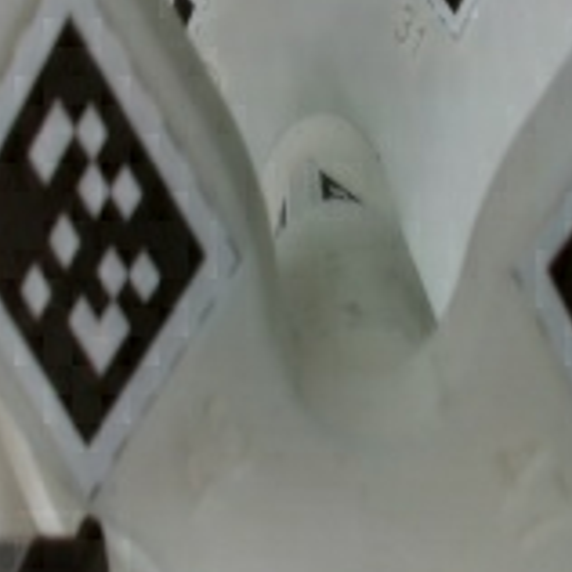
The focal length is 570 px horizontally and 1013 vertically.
Input: please estimate depth for pixel column 211, row 200
[centimeters]
Output: 6.2
Input: What depth would a depth sensor at the camera report for pixel column 403, row 494 in centimeters?
Output: 6.5
Input: how about pixel column 266, row 515, is it farther than 10 centimetres from the camera
(yes/no)
Output: no
Input: the depth at pixel column 374, row 287 in centimeters?
Output: 8.2
Input: From the camera, how far is pixel column 454, row 450 in centimeters?
Output: 6.3
Input: pixel column 251, row 562 further than 10 centimetres from cam
(yes/no)
Output: no
Input: depth of pixel column 486, row 316
[centimeters]
Output: 6.0
